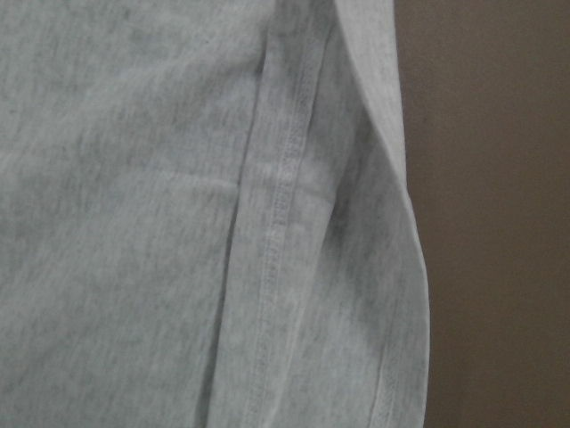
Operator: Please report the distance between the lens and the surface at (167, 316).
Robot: 0.177 m
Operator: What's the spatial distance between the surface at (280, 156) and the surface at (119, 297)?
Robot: 0.092 m
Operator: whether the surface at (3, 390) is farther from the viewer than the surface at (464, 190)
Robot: No
